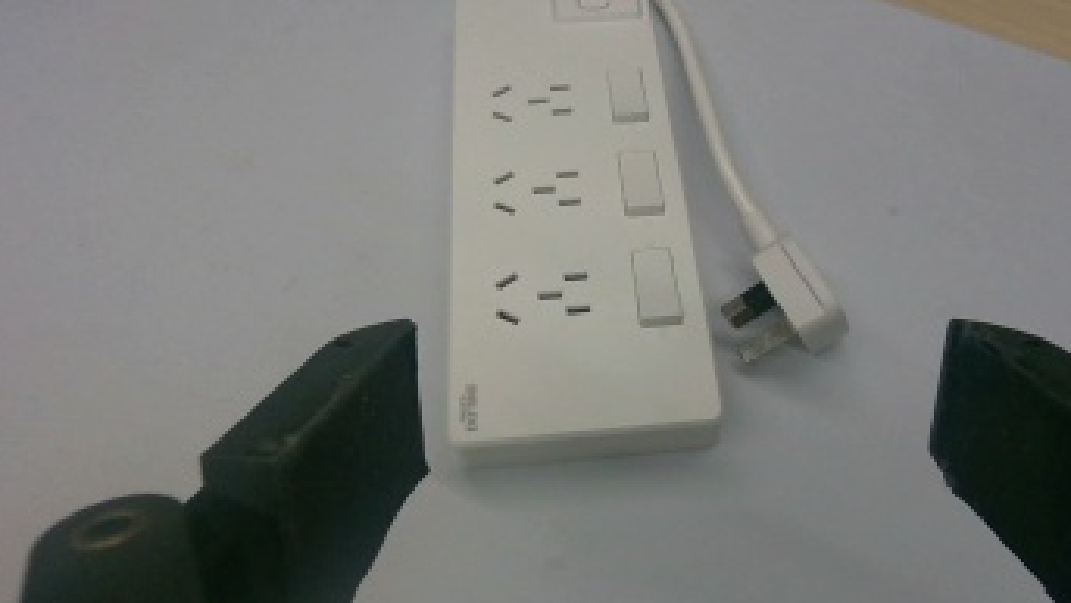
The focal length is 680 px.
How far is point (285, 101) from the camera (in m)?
0.30
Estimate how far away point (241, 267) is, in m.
0.26
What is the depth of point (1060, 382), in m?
0.08
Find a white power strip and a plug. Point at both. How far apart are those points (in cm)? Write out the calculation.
White power strip: at (579, 345), depth: about 22.0 cm
Plug: at (791, 292), depth: about 22.0 cm
Offset in the image plane: about 7.1 cm
Depth offset = 22.0 - 22.0 = 0.0 cm
Straight-line distance = sqrt(offset in the image plane^2 + depth offset^2) = sqrt(7.1^2 + 0.0^2) = 7.1 cm
